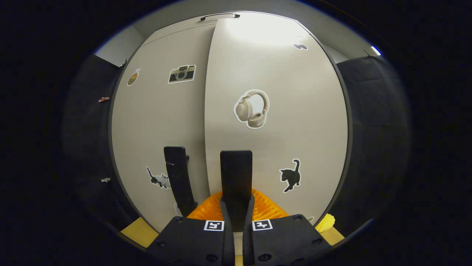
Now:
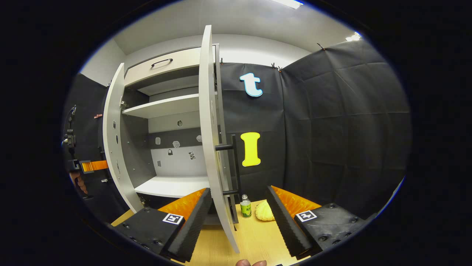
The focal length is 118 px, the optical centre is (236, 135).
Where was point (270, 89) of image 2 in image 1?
hidden
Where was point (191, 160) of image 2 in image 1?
hidden
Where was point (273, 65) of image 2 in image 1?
hidden
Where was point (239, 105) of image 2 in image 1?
hidden
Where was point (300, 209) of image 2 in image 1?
on the gripper
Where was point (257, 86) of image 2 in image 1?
hidden
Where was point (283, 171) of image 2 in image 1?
hidden
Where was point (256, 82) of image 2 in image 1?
hidden
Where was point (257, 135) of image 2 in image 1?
hidden
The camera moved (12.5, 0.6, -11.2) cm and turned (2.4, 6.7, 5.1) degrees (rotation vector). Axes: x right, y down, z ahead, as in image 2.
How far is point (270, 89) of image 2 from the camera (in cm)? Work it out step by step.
Match in image 1: hidden, so can't triangulate
Depth ≈ 95.4 cm
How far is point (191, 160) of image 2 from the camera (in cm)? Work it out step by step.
Match in image 1: hidden, so can't triangulate
Depth ≈ 66.8 cm
